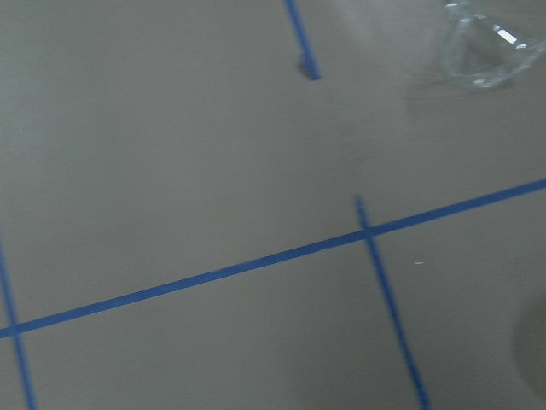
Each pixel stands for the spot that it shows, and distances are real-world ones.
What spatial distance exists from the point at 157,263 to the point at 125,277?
1.49 inches

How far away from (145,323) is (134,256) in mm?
73

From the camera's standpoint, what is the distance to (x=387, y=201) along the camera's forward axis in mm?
417

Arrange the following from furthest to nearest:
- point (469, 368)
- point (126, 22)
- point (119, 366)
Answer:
point (126, 22), point (119, 366), point (469, 368)

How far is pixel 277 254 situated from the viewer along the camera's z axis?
421mm

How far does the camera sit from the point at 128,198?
0.440 meters

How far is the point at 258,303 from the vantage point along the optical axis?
418 millimetres

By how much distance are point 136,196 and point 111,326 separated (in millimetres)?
143

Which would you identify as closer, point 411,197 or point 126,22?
point 411,197

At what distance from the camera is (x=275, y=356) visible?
411 mm

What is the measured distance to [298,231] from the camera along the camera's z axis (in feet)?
1.381

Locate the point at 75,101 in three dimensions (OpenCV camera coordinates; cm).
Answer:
(-22.7, -12.1, 45.4)

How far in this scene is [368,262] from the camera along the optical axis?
41.3 cm

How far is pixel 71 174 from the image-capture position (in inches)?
17.60

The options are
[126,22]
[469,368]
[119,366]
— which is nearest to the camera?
[469,368]

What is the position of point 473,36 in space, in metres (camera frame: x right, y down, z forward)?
(0.216, -0.184, 0.426)

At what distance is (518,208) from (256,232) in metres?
0.272

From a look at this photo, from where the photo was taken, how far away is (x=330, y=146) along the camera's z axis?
0.427 metres

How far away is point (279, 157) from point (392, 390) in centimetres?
26.6

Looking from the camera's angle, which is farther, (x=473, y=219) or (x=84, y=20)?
(x=84, y=20)

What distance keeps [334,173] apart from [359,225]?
0.201 feet

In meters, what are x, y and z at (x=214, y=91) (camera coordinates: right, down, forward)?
(-0.065, -0.128, 0.442)
